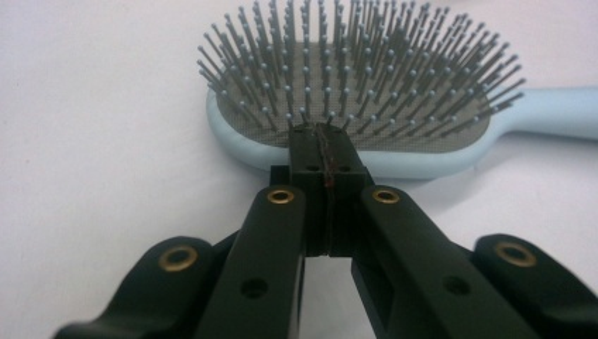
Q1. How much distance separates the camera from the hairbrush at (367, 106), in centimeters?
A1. The distance from the camera to the hairbrush at (367, 106) is 11 centimeters.

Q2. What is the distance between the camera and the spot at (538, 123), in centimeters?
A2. The camera sees the spot at (538, 123) at a depth of 13 centimeters.

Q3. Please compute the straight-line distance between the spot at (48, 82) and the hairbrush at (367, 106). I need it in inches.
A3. Taking depth into account, the spot at (48, 82) and the hairbrush at (367, 106) are 6 inches apart.

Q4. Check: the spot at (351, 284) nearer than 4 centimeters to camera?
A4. No

